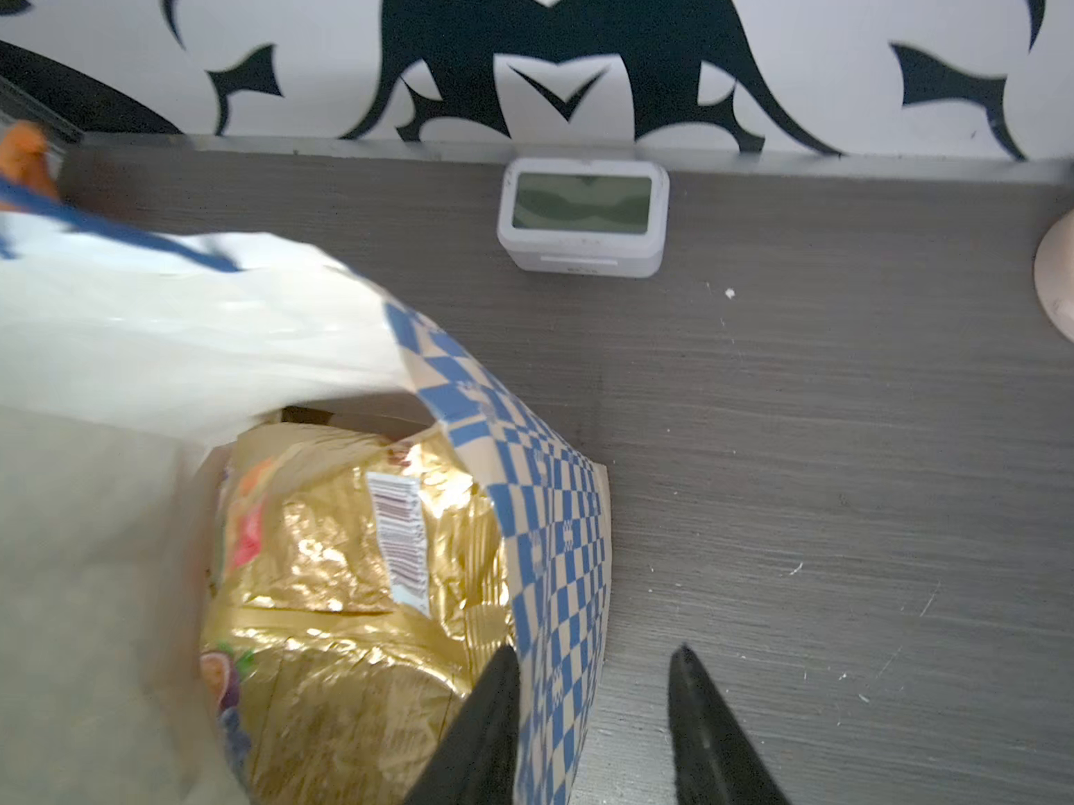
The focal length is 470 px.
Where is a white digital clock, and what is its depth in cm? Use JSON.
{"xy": [581, 219], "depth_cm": 36.9}
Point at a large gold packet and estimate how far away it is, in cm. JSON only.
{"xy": [359, 609], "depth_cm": 19.4}
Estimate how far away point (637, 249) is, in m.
0.363
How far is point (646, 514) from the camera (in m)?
0.362
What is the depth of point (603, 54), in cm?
37.9
